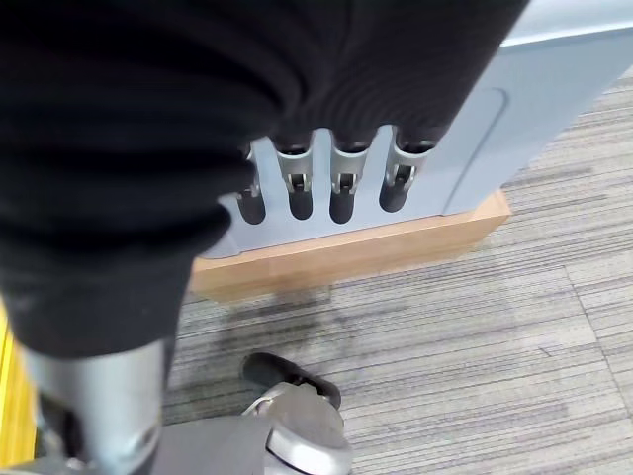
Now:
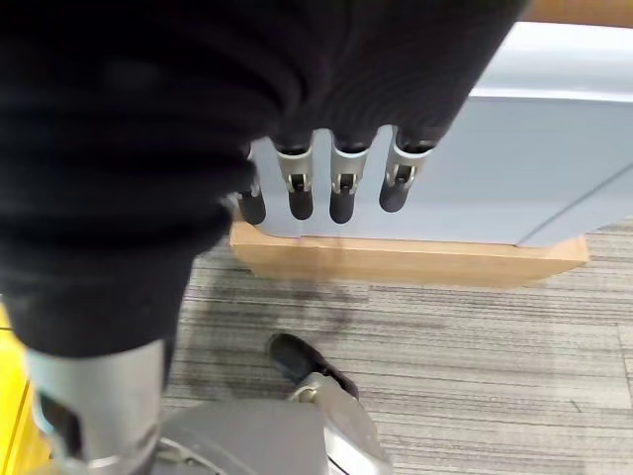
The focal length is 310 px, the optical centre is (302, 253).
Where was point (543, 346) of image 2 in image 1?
[502, 303]
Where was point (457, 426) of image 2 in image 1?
[440, 399]
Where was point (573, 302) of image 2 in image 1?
[518, 255]
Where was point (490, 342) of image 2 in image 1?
[452, 311]
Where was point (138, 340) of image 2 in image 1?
on the gripper
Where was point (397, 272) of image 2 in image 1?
[348, 266]
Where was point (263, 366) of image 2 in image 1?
[240, 391]
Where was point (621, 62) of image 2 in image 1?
hidden
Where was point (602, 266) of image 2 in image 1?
[538, 216]
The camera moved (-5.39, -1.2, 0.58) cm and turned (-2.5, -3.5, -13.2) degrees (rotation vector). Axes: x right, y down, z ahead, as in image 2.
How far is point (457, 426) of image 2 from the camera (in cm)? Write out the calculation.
In image 1: (440, 399)
Lens distortion: small
With the camera's turn undone = (440, 399) rotated by (2.5, 3.5, 13.2) degrees = (424, 416)
Disparity in x = 424 − 457 = -33 px
Pixels from centre = 424 − 302 = 122 px
Depth = (focal length × move right − pixels from centre × move ahead) ÷ disparity = (310 × (-5.39) − 122 × 0.58) ÷ (-33) = (-1670.9 − 70.76) ÷ (-33) = -1741.66 ÷ (-33) = 52.8 cm
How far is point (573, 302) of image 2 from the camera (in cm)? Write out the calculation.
In image 1: (518, 255)
Lens distortion: small
With the camera's turn undone = (518, 255) rotated by (2.5, 3.5, 13.2) degrees = (542, 295)
Disparity in x = 542 − 573 = -31 px
Pixels from centre = 542 − 302 = 240 px
Depth = (focal length × move right − pixels from centre × move ahead) ÷ disparity = (310 × (-5.39) − 240 × 0.58) ÷ (-31) = (-1670.9 − 139.2) ÷ (-31) = -1810.1 ÷ (-31) = 58.4 cm
